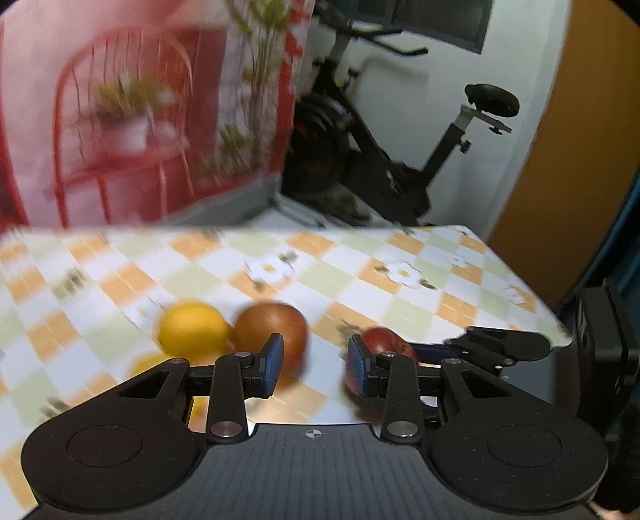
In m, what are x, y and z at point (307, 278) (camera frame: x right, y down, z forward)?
(-0.009, 0.010, 0.361)

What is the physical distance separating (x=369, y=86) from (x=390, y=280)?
1.252 meters

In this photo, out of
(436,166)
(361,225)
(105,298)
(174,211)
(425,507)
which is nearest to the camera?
(425,507)

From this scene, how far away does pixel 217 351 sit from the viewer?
22.7 cm

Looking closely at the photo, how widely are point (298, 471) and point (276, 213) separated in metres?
1.388

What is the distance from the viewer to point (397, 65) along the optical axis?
1111mm

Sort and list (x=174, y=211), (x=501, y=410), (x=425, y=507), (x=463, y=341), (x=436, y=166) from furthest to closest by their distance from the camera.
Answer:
(x=436, y=166) > (x=174, y=211) > (x=463, y=341) > (x=501, y=410) > (x=425, y=507)

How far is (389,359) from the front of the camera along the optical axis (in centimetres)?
10.8

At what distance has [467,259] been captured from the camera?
46.4 centimetres

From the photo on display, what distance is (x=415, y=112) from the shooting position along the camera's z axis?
118.0cm

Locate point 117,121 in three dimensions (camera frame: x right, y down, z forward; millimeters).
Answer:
(-485, -368, 554)

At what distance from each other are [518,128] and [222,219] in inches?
51.71

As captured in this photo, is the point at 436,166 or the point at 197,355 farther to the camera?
the point at 436,166

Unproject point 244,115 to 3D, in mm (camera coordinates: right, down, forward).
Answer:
(-243, -539, 921)

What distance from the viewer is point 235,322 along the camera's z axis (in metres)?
0.240

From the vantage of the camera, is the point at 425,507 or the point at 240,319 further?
the point at 240,319

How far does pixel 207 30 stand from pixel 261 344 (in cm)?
85.7

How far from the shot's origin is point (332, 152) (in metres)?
1.210

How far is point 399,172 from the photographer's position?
977 millimetres

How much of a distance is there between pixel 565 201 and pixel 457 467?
2.803ft

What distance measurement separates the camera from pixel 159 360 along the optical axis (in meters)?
0.186

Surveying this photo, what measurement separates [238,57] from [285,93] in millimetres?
298
